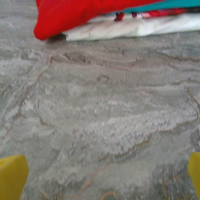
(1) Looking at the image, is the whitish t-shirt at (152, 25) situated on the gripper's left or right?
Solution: right
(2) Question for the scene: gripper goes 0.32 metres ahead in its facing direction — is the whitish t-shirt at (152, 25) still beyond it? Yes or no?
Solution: No
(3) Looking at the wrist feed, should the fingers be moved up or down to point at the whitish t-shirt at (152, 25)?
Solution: up
